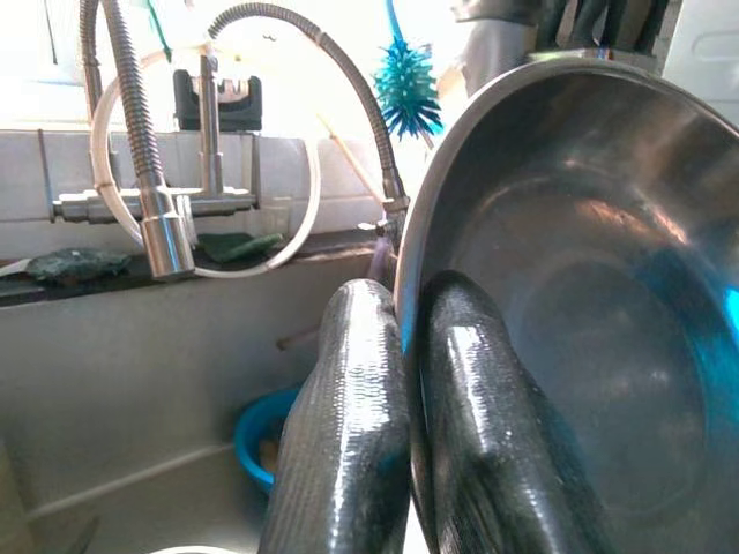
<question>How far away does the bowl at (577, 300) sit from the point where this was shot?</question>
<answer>Approx. 15.9 centimetres.</answer>
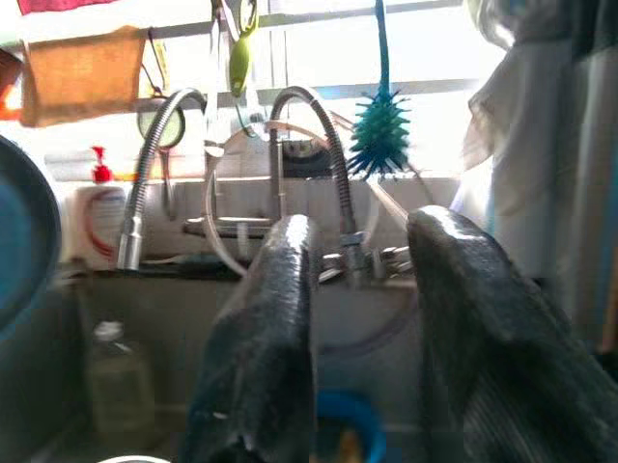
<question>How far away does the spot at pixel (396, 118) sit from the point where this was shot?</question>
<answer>Approx. 35.9 centimetres.</answer>
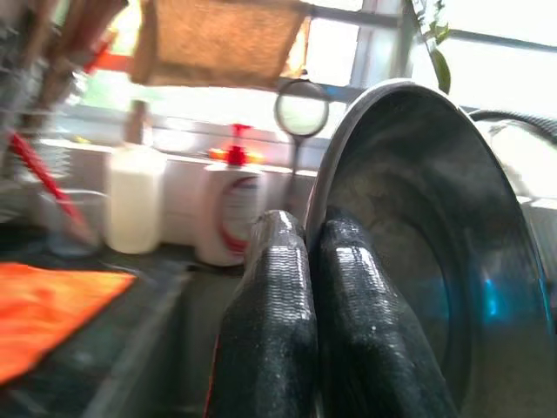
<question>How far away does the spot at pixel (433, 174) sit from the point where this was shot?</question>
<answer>Approx. 19.0 centimetres.</answer>
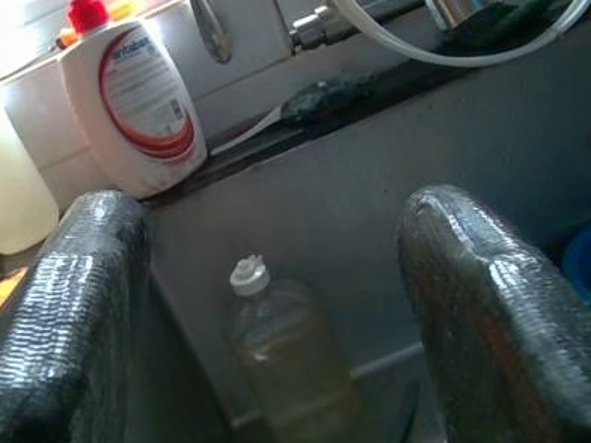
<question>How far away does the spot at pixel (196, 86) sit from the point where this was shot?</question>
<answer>Approx. 50.6 centimetres.</answer>
